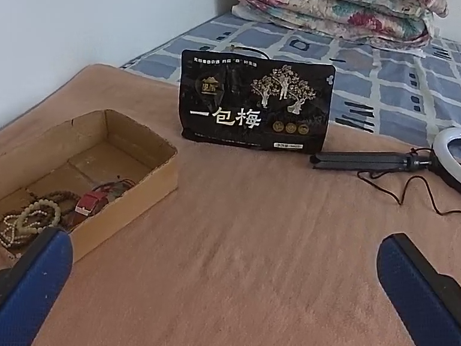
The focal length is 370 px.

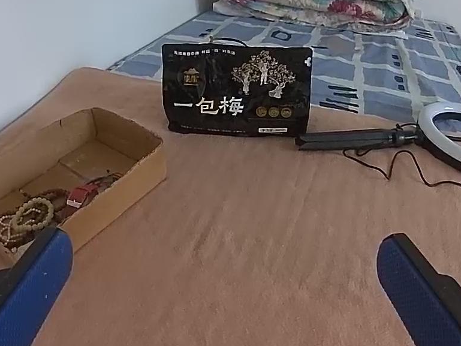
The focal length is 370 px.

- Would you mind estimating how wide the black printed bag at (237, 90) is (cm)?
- 15.3 cm
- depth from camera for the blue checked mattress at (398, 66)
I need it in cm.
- 92.2 cm
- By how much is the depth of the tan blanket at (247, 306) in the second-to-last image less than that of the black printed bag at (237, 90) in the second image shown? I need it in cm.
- 22.9 cm
